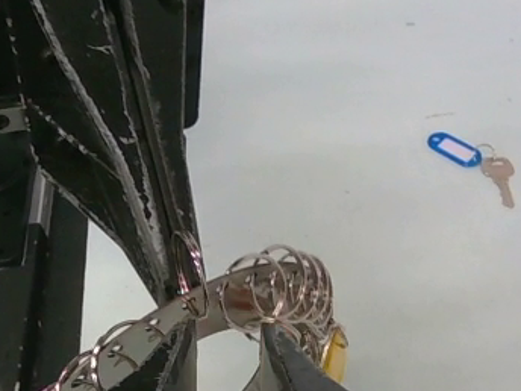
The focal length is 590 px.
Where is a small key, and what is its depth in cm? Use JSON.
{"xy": [496, 168], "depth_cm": 48.2}
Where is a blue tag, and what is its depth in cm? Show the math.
Pixel: (462, 153)
Edge pixels: (428, 136), (481, 163)
Apparent span = sqrt((481 - 428)**2 + (163 - 136)**2) = 59 px
Physical span ~ 4.9 cm
Distance from the camera = focal length * physical span / apparent span = 590 * 4.9 / 59 = 49.0 cm
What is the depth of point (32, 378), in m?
0.42
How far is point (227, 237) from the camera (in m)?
0.47
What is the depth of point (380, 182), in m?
0.48
